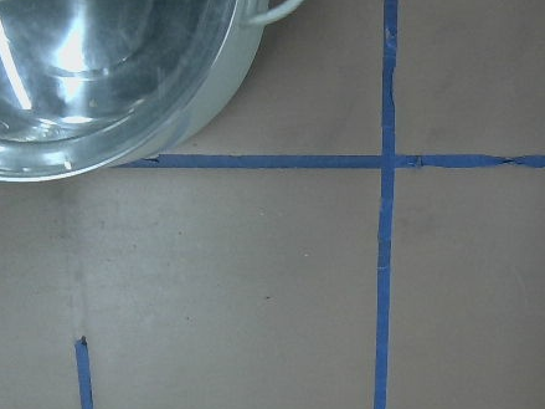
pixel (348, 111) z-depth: 42.9 cm
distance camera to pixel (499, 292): 45.0 cm
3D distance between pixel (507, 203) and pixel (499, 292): 7.4 cm
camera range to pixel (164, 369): 47.9 cm
